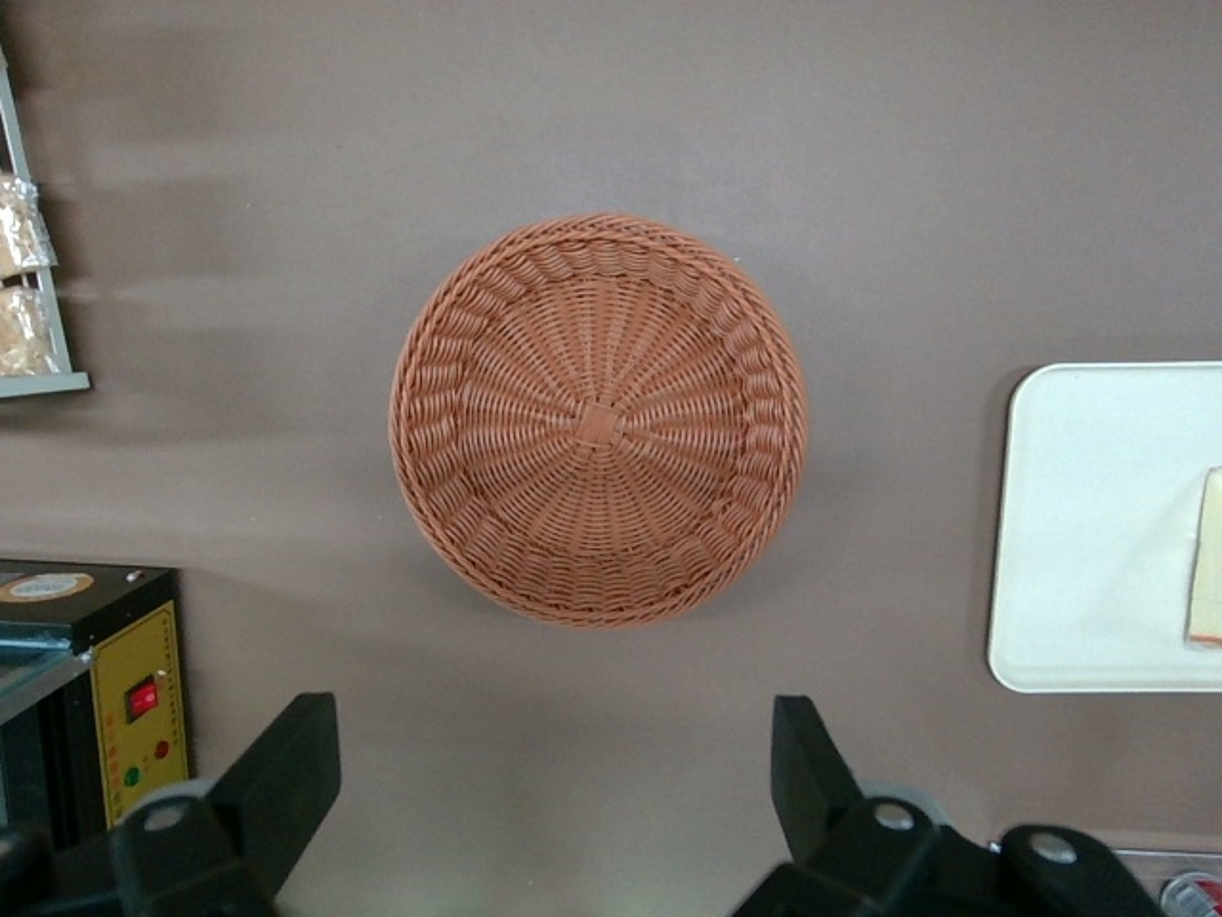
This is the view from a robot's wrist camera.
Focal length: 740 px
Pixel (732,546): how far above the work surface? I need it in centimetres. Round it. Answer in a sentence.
It's 4 cm up.

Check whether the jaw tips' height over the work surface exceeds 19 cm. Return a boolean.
True.

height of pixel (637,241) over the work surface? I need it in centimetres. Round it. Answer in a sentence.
It's 5 cm up.

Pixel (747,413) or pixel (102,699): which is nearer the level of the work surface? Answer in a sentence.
Pixel (747,413) is lower.

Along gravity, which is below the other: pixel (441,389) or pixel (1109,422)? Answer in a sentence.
Pixel (1109,422) is lower.

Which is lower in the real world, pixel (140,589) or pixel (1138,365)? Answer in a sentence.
Pixel (1138,365) is lower.

